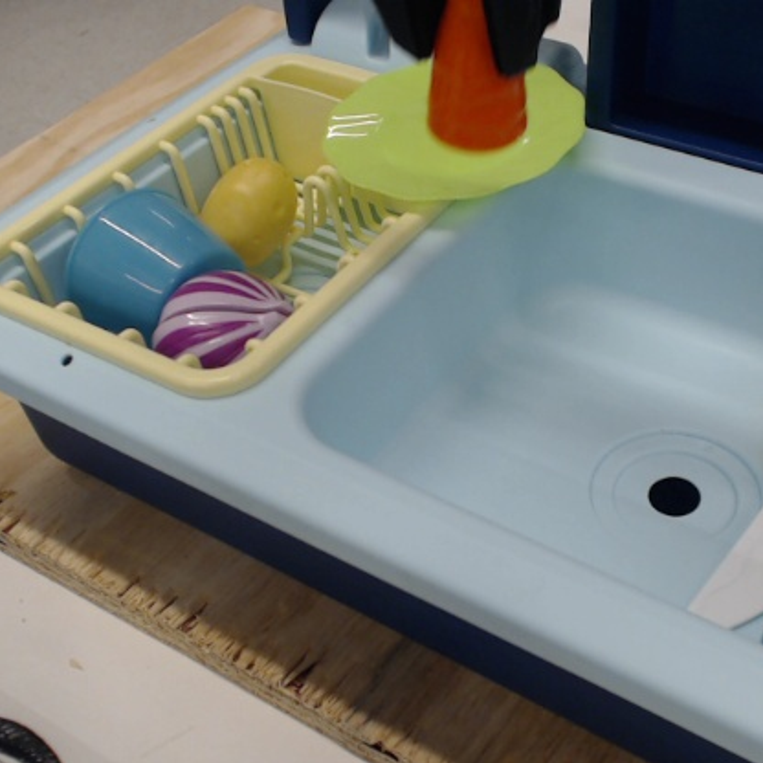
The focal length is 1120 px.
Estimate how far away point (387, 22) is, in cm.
32.5
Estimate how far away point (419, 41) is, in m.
0.33
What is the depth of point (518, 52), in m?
0.32
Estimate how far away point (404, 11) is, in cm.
32.0
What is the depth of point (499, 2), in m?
0.30
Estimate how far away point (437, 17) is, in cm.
34.2
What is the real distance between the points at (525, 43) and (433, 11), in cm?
4.2
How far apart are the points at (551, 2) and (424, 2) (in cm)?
3.8
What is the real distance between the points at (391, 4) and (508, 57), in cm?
3.6
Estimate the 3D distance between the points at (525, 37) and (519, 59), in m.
0.01
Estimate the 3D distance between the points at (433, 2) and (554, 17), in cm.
3.7
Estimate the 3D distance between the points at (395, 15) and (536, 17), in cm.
4.4
